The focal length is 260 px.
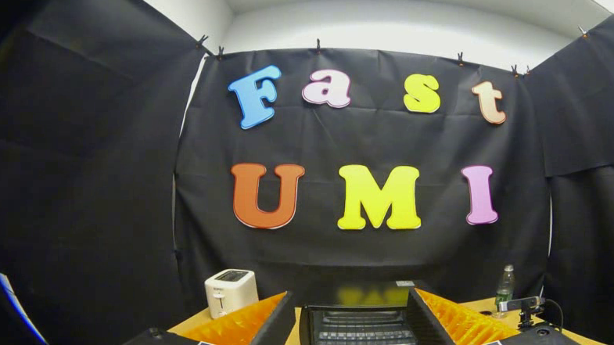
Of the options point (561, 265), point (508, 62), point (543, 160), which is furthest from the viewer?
point (508, 62)

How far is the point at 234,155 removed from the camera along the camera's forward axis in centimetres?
101.7

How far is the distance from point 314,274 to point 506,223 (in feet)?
2.78

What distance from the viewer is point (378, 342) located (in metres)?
0.44

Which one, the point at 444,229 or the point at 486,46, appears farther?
the point at 486,46

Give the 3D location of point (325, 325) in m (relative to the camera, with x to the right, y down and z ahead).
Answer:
(0.028, 0.451, 0.538)

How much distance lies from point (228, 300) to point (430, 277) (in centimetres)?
72.8

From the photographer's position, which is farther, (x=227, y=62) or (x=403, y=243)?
(x=227, y=62)

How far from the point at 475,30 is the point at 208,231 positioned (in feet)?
6.43

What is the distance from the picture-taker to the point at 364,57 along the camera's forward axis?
1.08m

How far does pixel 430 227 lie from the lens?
850mm

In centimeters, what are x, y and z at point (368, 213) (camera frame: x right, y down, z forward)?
(23.0, 17.4, 90.7)

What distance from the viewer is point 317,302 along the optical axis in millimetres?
450

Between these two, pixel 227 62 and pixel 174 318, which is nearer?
pixel 174 318

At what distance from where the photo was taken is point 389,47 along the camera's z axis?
115.7 centimetres

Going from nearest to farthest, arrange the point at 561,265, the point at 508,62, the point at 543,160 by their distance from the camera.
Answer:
1. the point at 561,265
2. the point at 543,160
3. the point at 508,62

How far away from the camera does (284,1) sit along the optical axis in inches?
57.01

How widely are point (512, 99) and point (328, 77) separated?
94.0cm

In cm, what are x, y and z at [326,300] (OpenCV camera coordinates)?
(3.0, 30.5, 46.2)

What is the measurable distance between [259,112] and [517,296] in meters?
1.50

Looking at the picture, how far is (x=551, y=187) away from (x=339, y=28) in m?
1.55

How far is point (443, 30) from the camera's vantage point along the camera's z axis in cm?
114.3

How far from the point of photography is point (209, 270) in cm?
91.6
